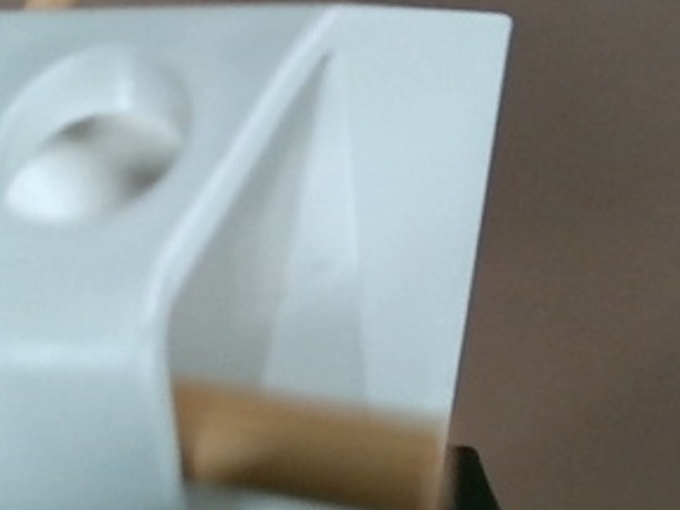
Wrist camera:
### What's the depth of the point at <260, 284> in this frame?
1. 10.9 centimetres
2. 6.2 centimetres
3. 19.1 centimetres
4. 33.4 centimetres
1

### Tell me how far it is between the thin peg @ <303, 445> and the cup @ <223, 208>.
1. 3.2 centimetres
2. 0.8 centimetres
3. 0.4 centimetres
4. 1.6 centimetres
1

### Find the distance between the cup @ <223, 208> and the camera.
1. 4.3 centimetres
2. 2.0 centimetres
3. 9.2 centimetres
3

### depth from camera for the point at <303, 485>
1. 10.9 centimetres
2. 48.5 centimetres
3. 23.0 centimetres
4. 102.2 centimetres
1

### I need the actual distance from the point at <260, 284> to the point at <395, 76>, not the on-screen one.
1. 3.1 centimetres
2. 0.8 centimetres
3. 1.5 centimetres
1

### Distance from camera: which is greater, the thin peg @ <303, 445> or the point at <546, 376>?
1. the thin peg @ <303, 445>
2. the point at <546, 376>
2

